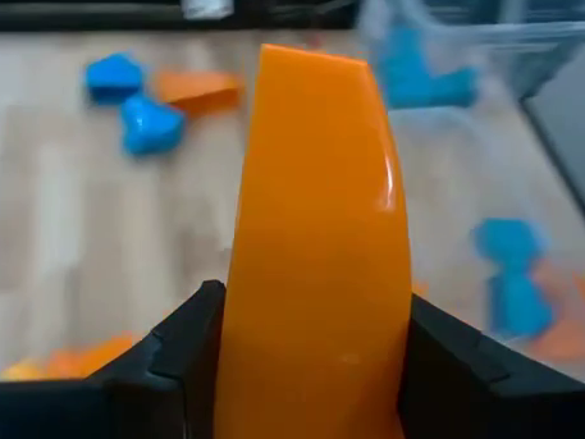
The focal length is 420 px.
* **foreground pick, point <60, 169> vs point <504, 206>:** point <60, 169>
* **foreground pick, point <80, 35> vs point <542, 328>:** point <542, 328>
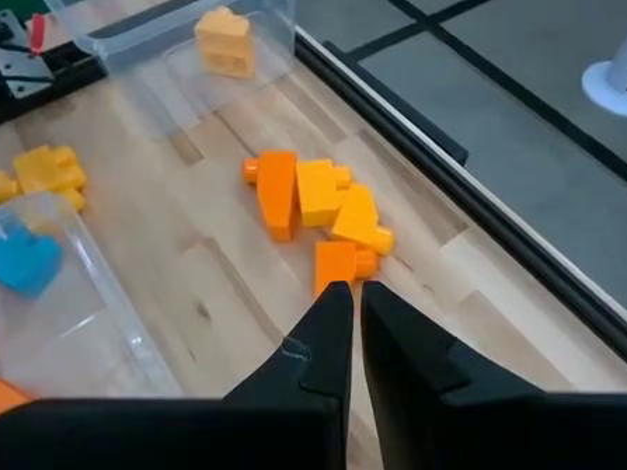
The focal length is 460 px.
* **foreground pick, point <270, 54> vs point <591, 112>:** point <270, 54>
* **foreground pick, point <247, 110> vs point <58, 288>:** point <58, 288>
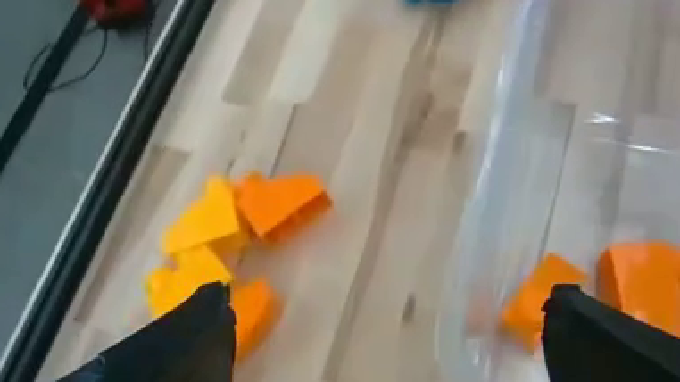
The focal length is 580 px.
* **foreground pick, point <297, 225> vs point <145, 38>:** point <297, 225>
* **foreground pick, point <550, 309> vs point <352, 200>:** point <550, 309>
